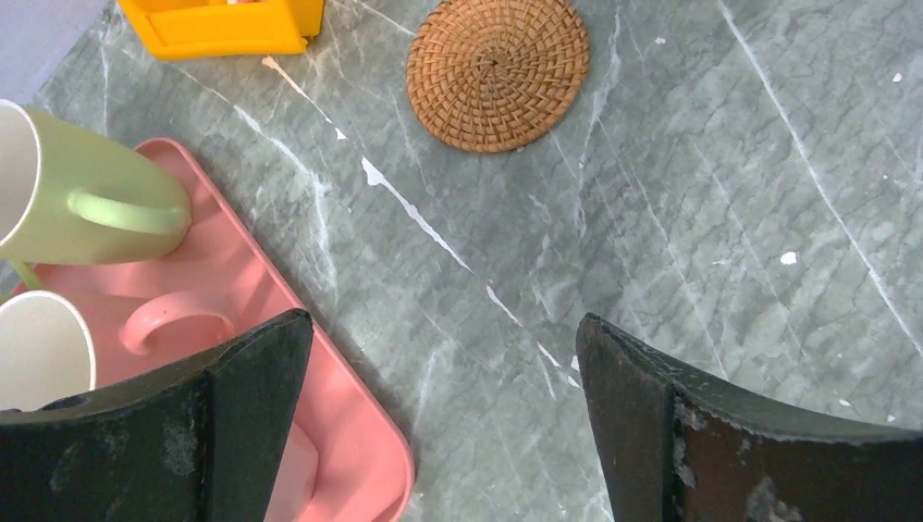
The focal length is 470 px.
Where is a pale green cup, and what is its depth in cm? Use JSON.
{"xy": [94, 206], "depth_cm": 22.9}
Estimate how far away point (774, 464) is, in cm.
5.5
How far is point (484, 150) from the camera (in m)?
0.27
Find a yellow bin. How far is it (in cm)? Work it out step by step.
Pixel: (187, 29)
Edge pixels: (135, 29), (320, 29)
Size in the image = 320 - 135 = 185 px
Real size ≈ 11.8 cm
Depth = focal length × real size / size in the image = 470 × 11.8 / 185 = 30.0 cm
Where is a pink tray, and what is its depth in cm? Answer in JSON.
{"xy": [219, 263], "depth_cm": 31.2}
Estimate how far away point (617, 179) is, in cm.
24.9
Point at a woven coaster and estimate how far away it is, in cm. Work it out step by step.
Pixel: (497, 62)
Edge pixels: (407, 76), (585, 76)
Size in the image = 585 - 407 = 178 px
Real size ≈ 10.5 cm
Depth = focal length × real size / size in the image = 470 × 10.5 / 178 = 27.7 cm
